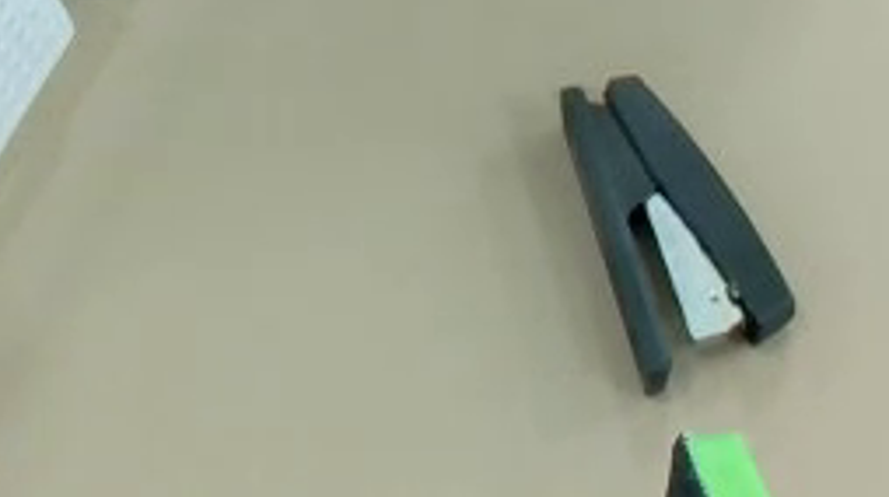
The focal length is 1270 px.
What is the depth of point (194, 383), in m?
0.507
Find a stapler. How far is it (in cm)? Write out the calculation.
Pixel: (666, 236)
Opposite edges: (599, 244), (732, 200)
Size in pixels = √((732 − 599)² + (244 − 200)²) = 140 px
Physical size ≈ 5.3 cm
Depth = focal length × physical size ÷ size in pixels = 1270 × 5.3 ÷ 140 = 48.1 cm
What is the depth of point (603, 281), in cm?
48.1
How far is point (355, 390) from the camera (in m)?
0.488
